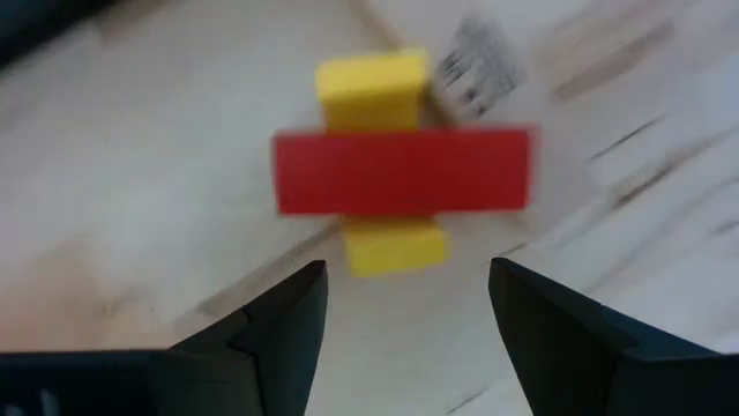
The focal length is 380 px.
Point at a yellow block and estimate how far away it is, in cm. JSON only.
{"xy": [394, 244], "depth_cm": 11.0}
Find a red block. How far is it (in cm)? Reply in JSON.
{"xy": [404, 172], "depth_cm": 10.5}
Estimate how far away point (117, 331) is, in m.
0.135
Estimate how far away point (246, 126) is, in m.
0.128
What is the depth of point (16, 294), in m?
0.130
